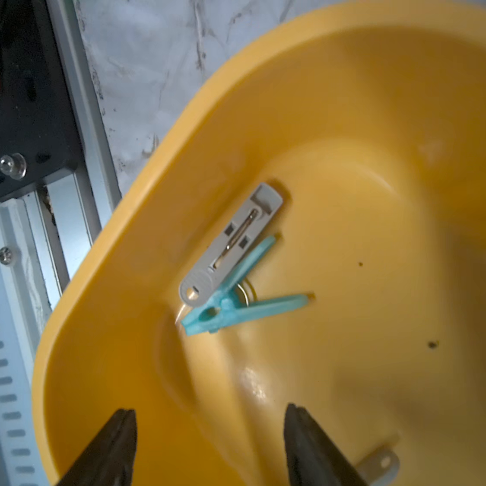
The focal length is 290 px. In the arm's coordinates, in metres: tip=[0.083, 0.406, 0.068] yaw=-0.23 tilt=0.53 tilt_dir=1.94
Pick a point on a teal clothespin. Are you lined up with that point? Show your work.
Teal clothespin: pixel (224, 312)
Going straight down, the gripper lands at: (244, 369)
Offset right in the image ≈ -0.005 m
Offset up in the image ≈ 0.027 m
Image right, in the arm's axes = (cos(yaw), sin(yaw)) = (cos(-0.23), sin(-0.23)) = (0.974, -0.228)
Image up, in the arm's axes = (-sin(yaw), cos(yaw)) = (0.228, 0.974)
Move = offset right * image right + offset up * image up = -0.005 * (0.974, -0.228) + 0.027 * (0.228, 0.974) = (0.001, 0.027) m
Goal = tip + move = (0.083, 0.406) + (0.001, 0.027) = (0.084, 0.433) m
Distance to move = sqrt(0.001^2 + 0.027^2) = 0.027 m
Lined up (within 0.02 m)? 0.027 >= 0.02, so no
